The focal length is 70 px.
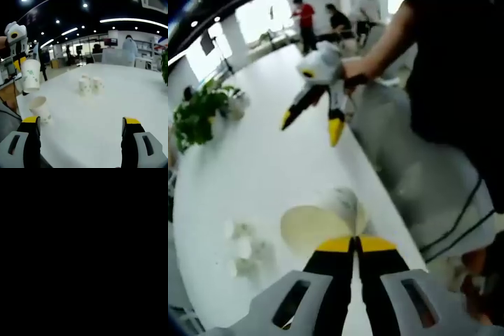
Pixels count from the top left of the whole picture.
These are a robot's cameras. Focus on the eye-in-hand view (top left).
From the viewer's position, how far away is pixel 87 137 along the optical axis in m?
0.18

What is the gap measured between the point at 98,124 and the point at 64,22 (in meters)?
4.40

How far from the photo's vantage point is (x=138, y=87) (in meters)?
0.39

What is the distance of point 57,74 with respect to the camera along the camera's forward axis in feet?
13.12

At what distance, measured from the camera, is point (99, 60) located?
120.7cm

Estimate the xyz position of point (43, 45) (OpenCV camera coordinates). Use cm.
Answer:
(-306.4, -295.6, 450.3)

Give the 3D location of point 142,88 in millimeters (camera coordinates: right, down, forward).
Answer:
(376, 28, 366)

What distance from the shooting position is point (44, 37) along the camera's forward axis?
3.92 m

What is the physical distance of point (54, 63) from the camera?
500.2cm

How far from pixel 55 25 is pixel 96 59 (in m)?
3.65

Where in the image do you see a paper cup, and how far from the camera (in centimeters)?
(31,75), 15.9 centimeters

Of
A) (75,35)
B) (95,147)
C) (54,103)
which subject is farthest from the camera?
(75,35)

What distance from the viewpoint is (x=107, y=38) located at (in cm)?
249.1

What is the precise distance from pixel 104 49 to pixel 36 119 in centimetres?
126.3

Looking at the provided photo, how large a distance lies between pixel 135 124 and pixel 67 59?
561.4 centimetres

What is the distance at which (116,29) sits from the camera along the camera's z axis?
142.53 inches

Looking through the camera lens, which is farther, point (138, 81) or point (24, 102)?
point (138, 81)

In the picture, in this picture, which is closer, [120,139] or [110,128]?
[120,139]
